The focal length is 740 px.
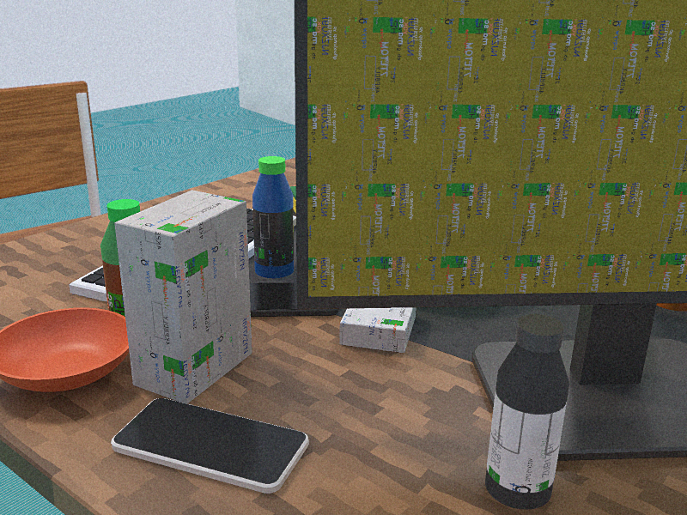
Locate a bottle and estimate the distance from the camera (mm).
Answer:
(273, 220), 836 mm

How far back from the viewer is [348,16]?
50.3cm

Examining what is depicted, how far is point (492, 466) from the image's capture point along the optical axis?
52.4 centimetres

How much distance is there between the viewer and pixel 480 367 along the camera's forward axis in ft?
2.206

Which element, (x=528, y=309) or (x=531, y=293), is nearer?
(x=531, y=293)

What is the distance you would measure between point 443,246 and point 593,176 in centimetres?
12.5

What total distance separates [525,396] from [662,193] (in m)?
0.208

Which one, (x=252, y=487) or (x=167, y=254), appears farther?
(x=167, y=254)

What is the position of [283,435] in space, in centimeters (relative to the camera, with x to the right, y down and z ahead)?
(-4.7, 14.0, 57.9)

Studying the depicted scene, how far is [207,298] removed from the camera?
24.55 inches

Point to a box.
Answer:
[185,292]

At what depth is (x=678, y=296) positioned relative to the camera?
609 mm

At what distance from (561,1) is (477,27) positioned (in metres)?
0.059

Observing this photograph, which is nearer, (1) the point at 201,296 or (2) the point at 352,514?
(2) the point at 352,514

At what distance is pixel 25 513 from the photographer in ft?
5.537

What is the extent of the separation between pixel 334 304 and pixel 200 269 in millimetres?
115

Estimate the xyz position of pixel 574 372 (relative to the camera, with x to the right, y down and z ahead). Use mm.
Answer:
(207, 104, 661)

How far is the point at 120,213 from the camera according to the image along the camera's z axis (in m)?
0.693

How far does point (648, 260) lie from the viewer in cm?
59.3
